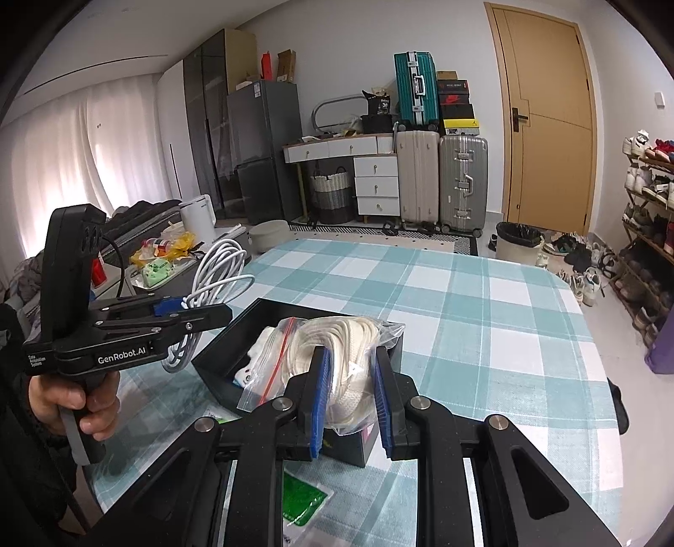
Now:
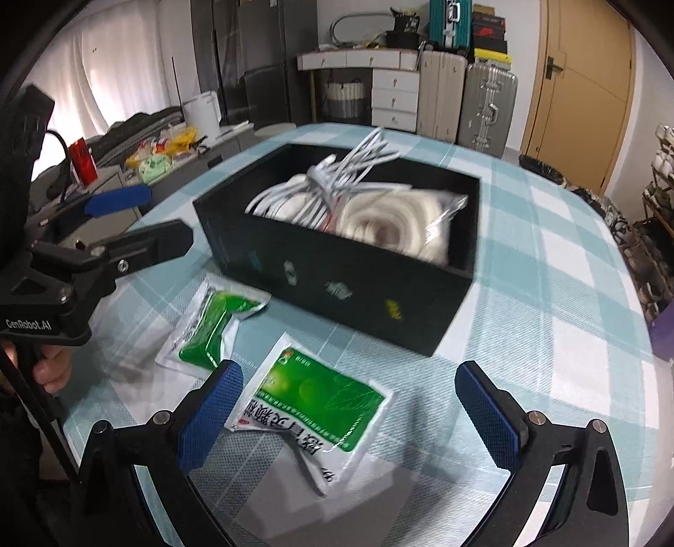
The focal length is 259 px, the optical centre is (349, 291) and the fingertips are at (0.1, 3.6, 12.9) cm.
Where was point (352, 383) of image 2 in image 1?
[305, 486]
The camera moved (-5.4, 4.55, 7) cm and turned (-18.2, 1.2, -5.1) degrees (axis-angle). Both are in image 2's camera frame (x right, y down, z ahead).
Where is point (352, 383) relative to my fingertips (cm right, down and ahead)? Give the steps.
Match in image 1: (305, 486)
Lens distortion: too large to triangulate
Estimated depth ~ 13.6 cm
Right of the camera ~ 0.1 cm
Down from the camera ~ 5.0 cm
From the fingertips = (right, down, depth) - fingertips = (0.1, 5.0, 13.6) - (0.1, 3.6, 12.9) = (0.0, 1.4, 0.7) cm
Is that point where the fingertips would close? maybe
